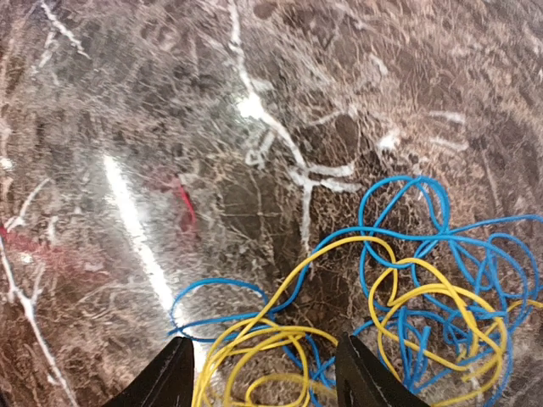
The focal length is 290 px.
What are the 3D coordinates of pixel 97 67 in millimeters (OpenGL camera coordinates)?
(-123, 101, -175)

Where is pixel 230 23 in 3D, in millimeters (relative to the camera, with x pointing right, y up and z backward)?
(-21, 116, -161)

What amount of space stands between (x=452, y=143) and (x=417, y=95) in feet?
0.107

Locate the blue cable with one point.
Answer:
[407, 216]

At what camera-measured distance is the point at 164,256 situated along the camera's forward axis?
0.147 m

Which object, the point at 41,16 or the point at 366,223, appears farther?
the point at 41,16

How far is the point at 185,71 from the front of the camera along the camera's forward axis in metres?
0.160

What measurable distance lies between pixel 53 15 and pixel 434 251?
0.381 meters

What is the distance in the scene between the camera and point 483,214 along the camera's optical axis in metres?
0.123

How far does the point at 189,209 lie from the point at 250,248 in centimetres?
3.8

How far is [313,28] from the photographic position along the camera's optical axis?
0.496 feet

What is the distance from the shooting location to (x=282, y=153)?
0.144 metres

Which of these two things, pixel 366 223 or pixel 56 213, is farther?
pixel 56 213

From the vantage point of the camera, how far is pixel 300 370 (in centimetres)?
12.8

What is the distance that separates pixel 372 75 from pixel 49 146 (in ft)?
0.730

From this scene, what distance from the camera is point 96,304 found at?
0.150m

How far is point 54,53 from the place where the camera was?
19.0 cm

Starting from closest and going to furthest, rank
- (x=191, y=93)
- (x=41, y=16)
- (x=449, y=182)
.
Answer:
(x=449, y=182)
(x=191, y=93)
(x=41, y=16)
